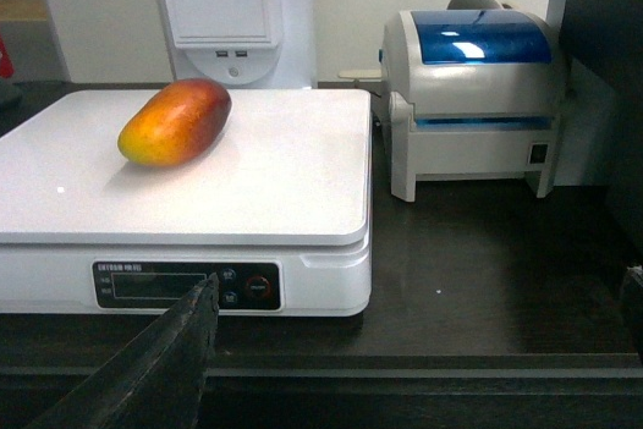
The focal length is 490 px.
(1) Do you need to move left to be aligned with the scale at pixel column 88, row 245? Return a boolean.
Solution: True
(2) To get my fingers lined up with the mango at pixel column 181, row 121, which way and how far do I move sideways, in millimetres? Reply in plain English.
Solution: The TCP must translate sideways to align with the mango at pixel column 181, row 121, by 162 millimetres to the left.
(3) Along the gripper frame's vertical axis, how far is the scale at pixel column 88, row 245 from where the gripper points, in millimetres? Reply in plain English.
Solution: In the gripper's own frame, the vertical correction needed to align with the scale at pixel column 88, row 245 is 137 millimetres down.
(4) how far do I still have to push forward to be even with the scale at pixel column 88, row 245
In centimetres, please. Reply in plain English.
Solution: The axial distance from the jaws to the scale at pixel column 88, row 245 is 19.1 centimetres.
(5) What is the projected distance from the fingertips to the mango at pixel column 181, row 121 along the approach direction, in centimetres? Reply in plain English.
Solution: The along-axis distance from the fingertips to the mango at pixel column 181, row 121 works out to 28.4 centimetres.
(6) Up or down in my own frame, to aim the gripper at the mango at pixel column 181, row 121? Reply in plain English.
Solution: In the gripper frame, the vertical direction toward the mango at pixel column 181, row 121 is down.
